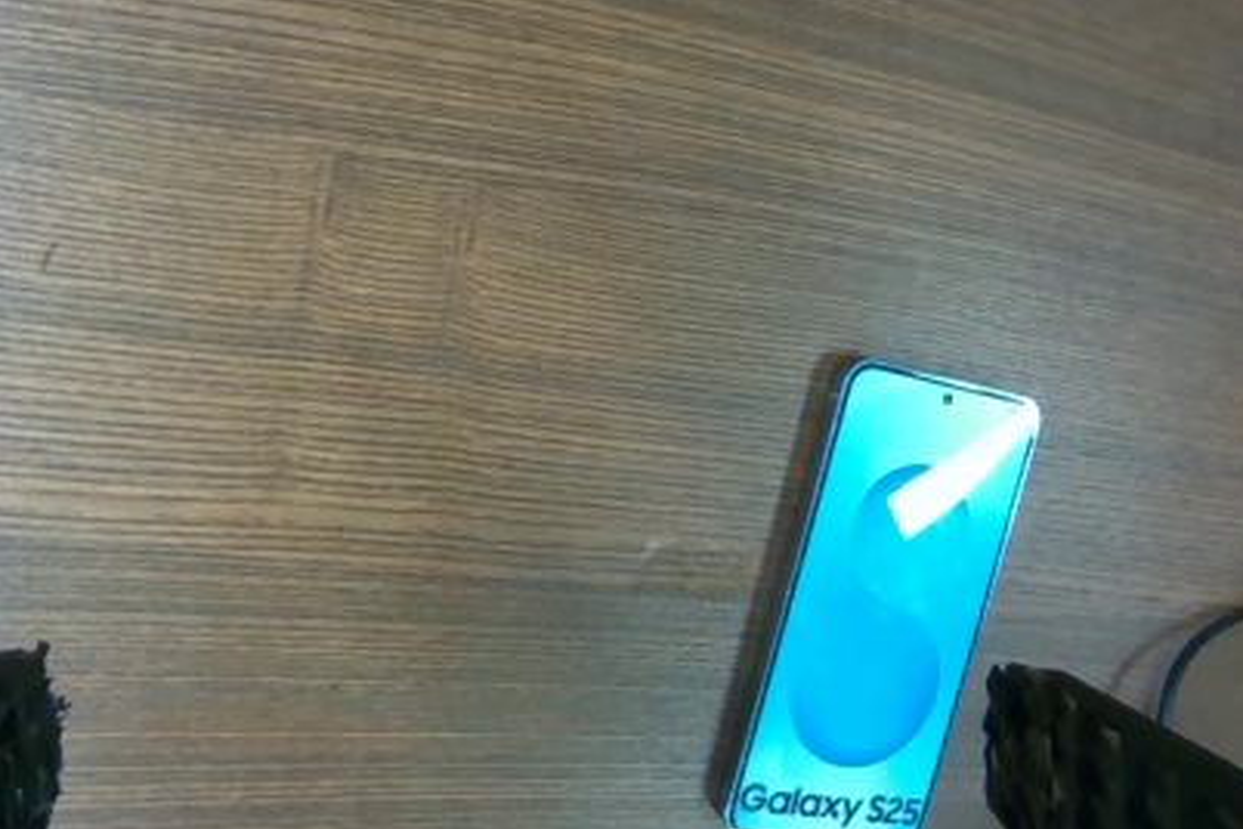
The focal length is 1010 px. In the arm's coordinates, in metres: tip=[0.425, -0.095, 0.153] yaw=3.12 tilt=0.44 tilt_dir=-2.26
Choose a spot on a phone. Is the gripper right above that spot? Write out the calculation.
Phone: pixel (929, 446)
Spot straight below the gripper: (353, 420)
Error right in the picture ≈ 0.166 m
Error up in the picture ≈ -0.012 m
Picture right, in the arm's axes = (cos(yaw), sin(yaw)) = (cos(3.12), sin(3.12)) = (-1.000, 0.022)
Picture up, in the arm's axes = (-sin(yaw), cos(yaw)) = (-0.022, -1.000)
Move = error right × picture right + error up × picture up = 0.166 × (-1.000, 0.022) + (-0.012) × (-0.022, -1.000) = (-0.166, 0.016) m
Target = tip + move = (0.425, -0.095) + (-0.166, 0.016) = (0.259, -0.079) m
Distance to move = √((-0.166)² + 0.016²) = 0.167 m
Lined up (within 0.02 m)? 0.167 ≥ 0.02, so no
